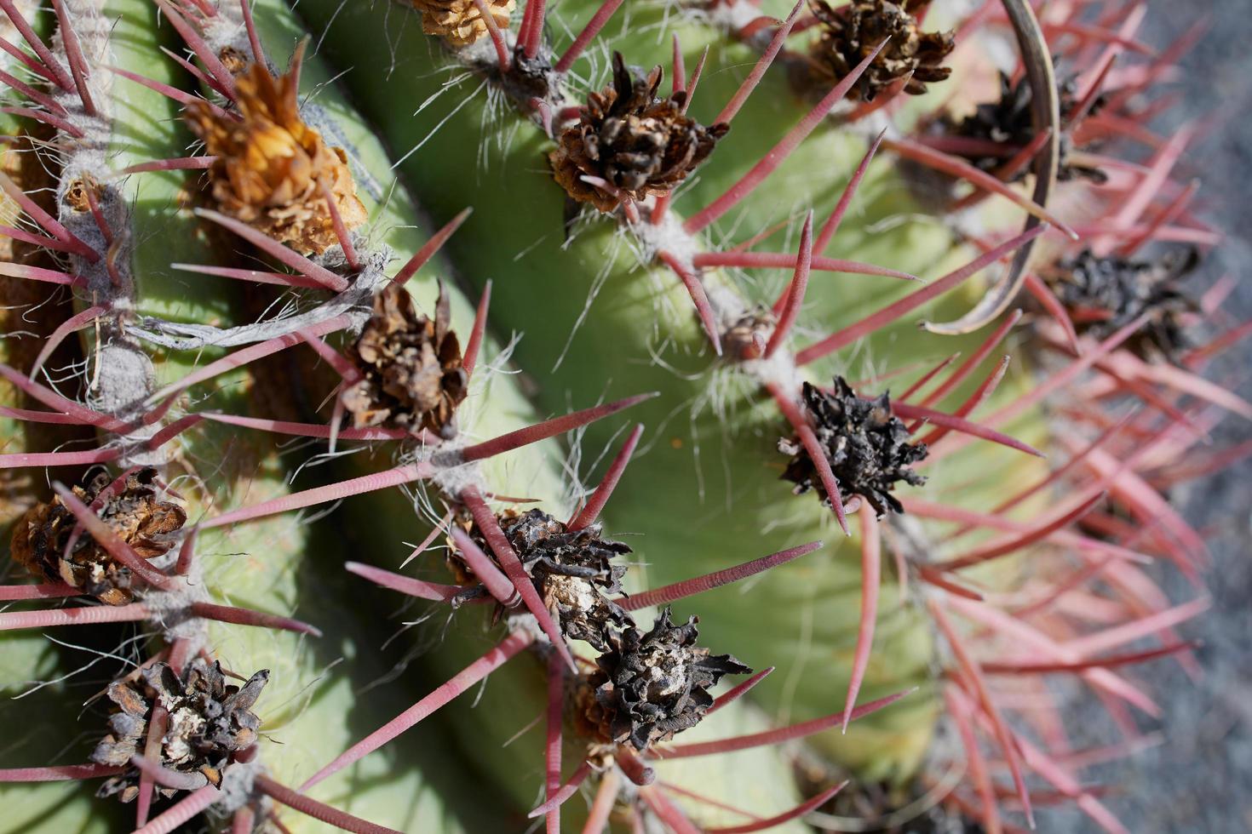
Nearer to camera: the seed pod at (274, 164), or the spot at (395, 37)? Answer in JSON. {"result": "seed pod at (274, 164)"}
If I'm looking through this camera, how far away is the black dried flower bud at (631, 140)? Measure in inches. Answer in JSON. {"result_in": 9}
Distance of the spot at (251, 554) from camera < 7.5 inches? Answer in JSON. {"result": false}
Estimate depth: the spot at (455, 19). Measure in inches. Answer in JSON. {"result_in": 9}
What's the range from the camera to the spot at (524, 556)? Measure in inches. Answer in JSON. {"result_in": 9}
